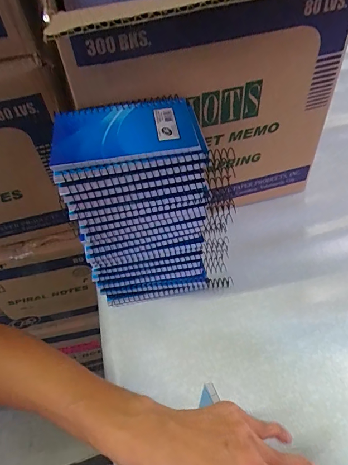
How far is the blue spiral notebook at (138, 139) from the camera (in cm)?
34.0
